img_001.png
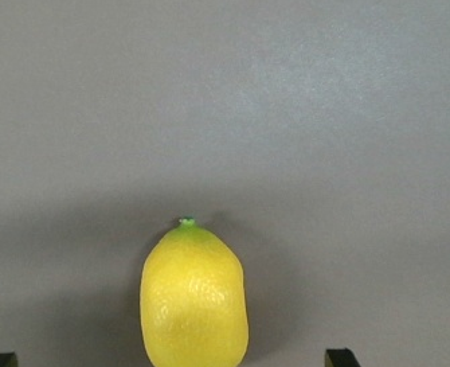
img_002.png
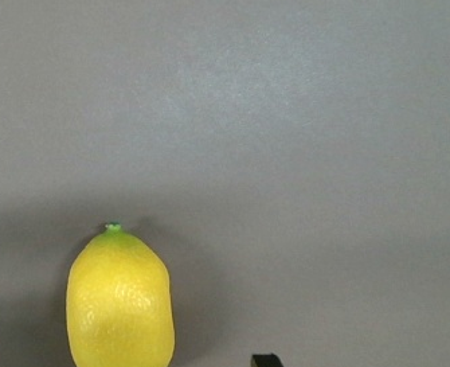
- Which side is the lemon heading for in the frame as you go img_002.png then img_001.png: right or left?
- right
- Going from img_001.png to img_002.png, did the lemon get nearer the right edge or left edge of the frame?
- left edge
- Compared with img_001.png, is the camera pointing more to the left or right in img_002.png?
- right
